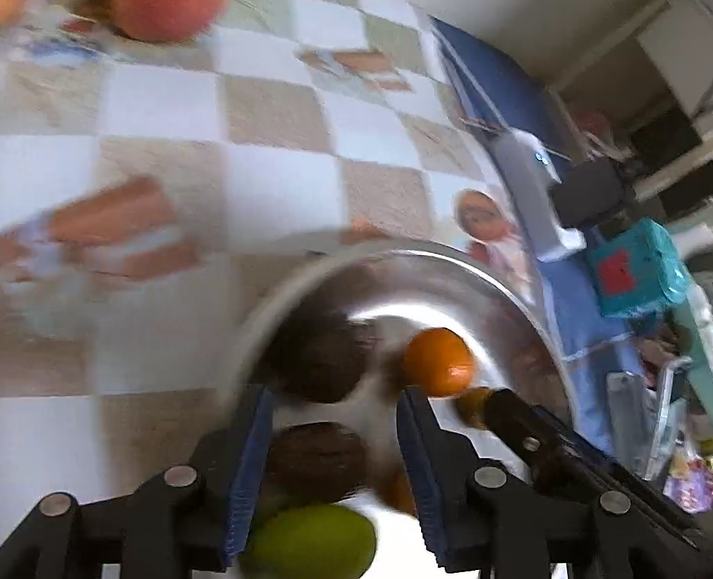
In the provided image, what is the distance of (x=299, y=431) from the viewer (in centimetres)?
16.6

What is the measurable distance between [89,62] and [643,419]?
51.1 centimetres

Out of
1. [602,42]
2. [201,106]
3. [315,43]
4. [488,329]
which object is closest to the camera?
[201,106]

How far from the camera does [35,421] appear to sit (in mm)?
127

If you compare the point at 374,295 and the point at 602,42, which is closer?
the point at 374,295

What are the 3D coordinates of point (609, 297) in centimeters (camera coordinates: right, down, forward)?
(24.1, 0.9, 35.6)

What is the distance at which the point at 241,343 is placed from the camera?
0.502 ft

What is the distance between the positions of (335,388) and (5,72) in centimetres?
24.0

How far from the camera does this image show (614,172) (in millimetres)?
271

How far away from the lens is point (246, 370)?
0.153 m

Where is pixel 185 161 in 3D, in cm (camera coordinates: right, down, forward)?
(-8.3, -6.2, 18.9)

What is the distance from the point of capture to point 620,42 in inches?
16.48

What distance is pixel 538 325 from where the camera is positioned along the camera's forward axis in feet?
0.820

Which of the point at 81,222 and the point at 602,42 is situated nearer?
the point at 81,222

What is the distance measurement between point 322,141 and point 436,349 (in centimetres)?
13.3

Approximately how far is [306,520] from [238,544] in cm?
9.2

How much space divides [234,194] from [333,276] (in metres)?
0.065

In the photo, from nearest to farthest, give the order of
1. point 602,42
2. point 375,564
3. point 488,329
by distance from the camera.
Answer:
point 375,564, point 488,329, point 602,42

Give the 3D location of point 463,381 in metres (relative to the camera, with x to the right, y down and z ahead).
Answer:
(0.053, 0.046, 0.205)

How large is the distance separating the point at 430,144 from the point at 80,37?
0.246 metres

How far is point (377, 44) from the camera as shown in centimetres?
32.1

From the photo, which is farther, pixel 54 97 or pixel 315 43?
pixel 315 43

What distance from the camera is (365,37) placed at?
0.316 metres
